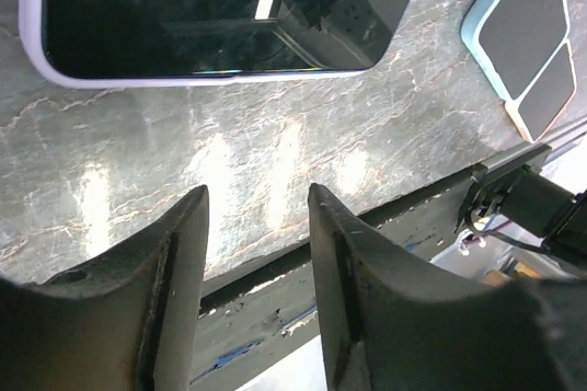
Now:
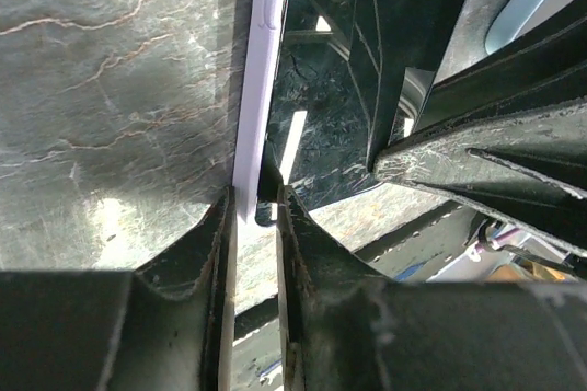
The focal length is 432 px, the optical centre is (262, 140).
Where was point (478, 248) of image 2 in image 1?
[468, 240]
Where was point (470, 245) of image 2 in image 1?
[460, 233]
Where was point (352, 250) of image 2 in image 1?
[360, 211]
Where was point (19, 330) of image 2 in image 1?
on the gripper
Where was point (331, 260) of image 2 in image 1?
on the gripper
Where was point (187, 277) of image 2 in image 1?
on the gripper
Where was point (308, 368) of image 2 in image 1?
on the gripper
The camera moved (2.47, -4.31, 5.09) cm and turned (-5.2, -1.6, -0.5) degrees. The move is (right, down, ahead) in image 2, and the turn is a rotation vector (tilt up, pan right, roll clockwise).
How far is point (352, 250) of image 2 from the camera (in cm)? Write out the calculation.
Match in image 1: (360, 211)
Lens distortion: small
With the camera's turn undone = (360, 211) rotated by (5.2, 1.6, 0.5) degrees = (371, 172)
Shift in y = 172 - 250 = -78 px
Pixels from centre = 172 - 140 = 32 px
Depth = (focal length * move down - pixels from centre * move ahead) / shift = (432 * (-4.31) - 32 * 5.09) / (-78) = (-1861.92 - 162.88) / (-78) = -2024.8 / (-78) = 26.0 cm
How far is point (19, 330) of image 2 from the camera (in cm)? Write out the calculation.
Match in image 1: it moves with the camera, so can't triangulate
Estimated depth ~ 3.1 cm
